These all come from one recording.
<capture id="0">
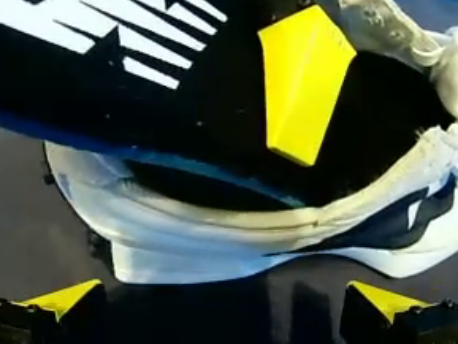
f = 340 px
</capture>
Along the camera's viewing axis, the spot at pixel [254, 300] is 169 mm out.
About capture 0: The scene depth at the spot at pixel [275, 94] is 84 mm.
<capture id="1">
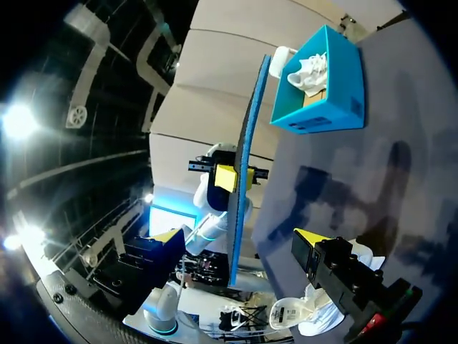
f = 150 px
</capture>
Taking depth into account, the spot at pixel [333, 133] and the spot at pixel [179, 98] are 1712 mm apart.
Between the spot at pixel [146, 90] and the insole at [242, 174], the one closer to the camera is the insole at [242, 174].
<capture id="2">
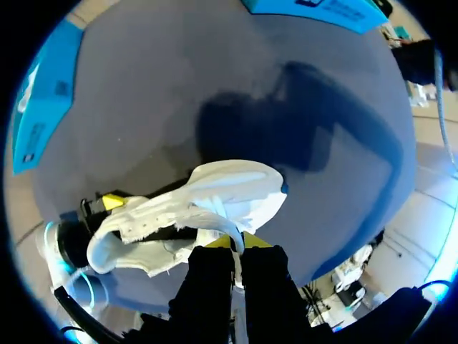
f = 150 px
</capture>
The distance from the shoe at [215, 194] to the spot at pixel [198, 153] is 71 mm.
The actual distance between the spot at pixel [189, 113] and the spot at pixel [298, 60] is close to 203 mm.
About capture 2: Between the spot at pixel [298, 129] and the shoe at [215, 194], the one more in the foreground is the shoe at [215, 194].
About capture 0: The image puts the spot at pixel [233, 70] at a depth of 79 mm.
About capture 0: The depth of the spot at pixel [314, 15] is 80 mm.
